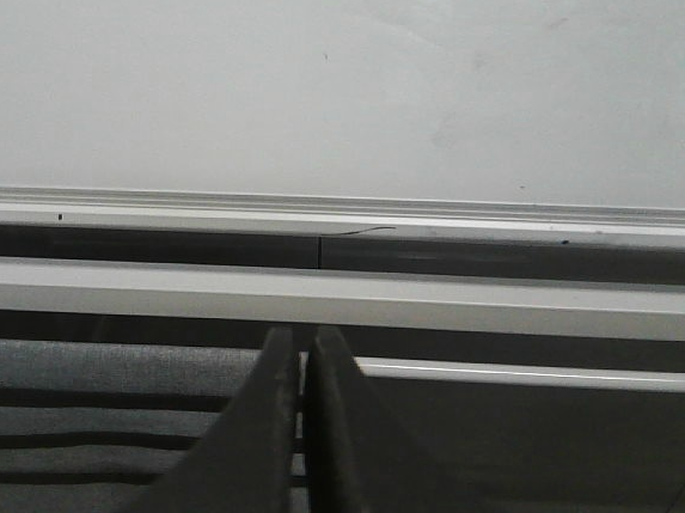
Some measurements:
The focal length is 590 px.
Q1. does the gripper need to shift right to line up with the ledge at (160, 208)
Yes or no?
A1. No.

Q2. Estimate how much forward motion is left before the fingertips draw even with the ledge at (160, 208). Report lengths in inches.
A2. 5.9

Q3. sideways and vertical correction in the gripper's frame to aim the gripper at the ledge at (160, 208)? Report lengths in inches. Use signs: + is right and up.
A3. [-2.4, -0.9]

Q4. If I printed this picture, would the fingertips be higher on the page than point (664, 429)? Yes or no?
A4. Yes.

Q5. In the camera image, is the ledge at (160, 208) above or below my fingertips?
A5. Above.

